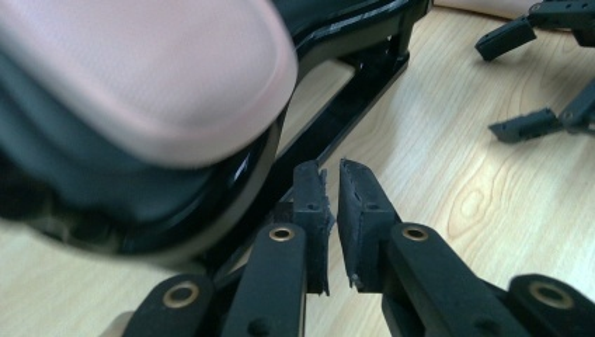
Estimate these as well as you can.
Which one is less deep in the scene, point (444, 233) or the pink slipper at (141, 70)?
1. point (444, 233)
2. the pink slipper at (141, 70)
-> 2. the pink slipper at (141, 70)
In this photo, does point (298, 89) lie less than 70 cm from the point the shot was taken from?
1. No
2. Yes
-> 2. Yes
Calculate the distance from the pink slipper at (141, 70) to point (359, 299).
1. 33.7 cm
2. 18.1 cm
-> 2. 18.1 cm
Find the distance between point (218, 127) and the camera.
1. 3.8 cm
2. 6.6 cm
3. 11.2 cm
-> 3. 11.2 cm
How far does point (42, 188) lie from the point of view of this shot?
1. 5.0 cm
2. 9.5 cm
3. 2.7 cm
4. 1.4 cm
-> 2. 9.5 cm
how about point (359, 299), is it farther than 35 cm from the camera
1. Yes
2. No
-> 2. No
